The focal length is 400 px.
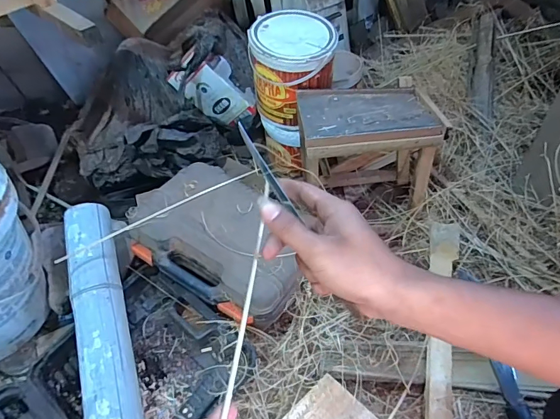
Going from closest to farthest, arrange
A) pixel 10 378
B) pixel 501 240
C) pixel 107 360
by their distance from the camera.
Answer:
pixel 107 360 < pixel 501 240 < pixel 10 378

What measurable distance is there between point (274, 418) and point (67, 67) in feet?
4.164

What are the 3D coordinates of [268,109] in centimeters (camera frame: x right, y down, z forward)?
(-2.0, -22.5, 92.1)

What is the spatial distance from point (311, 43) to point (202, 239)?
1.459 ft

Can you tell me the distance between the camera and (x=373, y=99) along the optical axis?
82.0 cm

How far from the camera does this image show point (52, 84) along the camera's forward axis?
1374 mm

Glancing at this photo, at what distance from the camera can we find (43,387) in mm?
726

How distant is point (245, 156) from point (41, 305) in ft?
1.986

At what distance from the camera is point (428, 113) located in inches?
29.59

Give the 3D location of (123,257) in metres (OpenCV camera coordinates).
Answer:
(-0.319, 0.101, 0.877)

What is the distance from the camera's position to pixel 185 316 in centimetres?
79.3

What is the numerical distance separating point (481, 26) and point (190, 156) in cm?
86.9

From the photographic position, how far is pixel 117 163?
3.528 ft

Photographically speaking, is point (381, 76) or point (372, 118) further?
point (381, 76)

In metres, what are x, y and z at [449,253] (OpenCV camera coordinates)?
(0.326, 0.084, 0.739)

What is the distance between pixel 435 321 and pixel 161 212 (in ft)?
1.986

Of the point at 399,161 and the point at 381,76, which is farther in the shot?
the point at 381,76

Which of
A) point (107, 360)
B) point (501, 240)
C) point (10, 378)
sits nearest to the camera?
point (107, 360)

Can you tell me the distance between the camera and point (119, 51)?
3.721ft

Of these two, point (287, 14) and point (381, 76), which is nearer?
point (287, 14)

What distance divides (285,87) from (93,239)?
0.473 metres

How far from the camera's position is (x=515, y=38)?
1121 mm

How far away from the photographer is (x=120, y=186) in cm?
107.1
